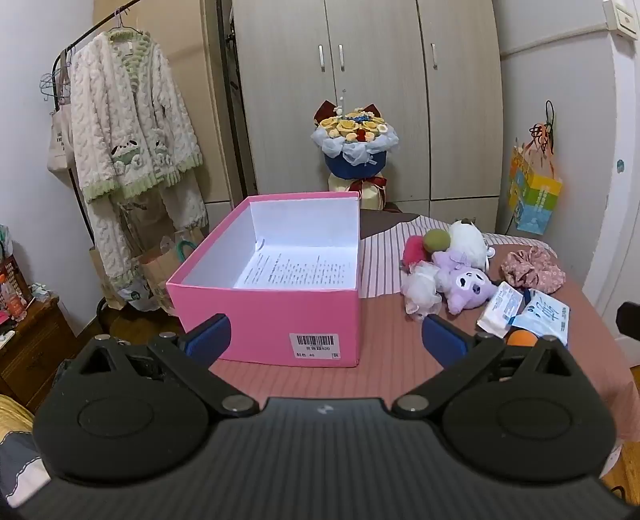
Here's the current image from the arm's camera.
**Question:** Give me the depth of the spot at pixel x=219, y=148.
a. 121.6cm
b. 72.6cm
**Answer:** a.

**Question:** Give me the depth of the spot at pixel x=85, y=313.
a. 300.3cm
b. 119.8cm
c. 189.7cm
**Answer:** b.

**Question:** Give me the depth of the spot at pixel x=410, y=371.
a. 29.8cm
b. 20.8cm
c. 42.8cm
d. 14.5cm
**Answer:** a.

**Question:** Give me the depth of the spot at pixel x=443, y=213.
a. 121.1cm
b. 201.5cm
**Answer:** a.

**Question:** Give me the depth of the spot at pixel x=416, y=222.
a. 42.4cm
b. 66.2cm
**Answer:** b.

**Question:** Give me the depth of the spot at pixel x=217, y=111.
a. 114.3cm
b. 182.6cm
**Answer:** a.

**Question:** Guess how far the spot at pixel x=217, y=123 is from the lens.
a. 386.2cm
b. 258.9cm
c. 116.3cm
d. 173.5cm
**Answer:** c.

